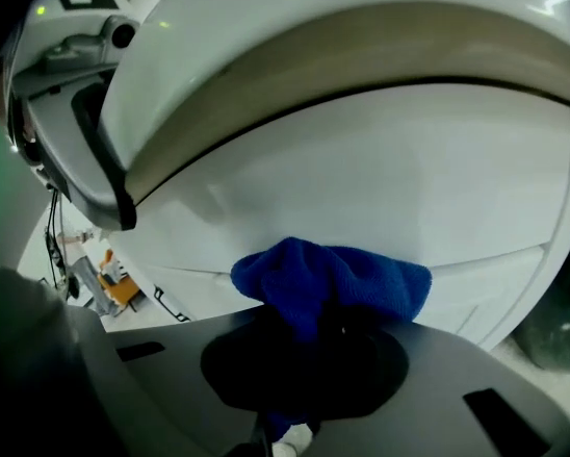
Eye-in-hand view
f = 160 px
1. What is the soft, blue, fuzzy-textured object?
A cloth or towel
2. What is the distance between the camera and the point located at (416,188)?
5.8 cm.
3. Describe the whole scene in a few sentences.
A dark gripper at the bottom of the view is holding a blue cloth up against a large, smooth white surface with a curved upper edge. Grey and black mechanical parts are visible at the upper left. Some cables and an orange item can be seen in the background on the left.
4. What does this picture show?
It shows a close wide-angle view of a gripper with a blue cloth in front of a curved white surface.
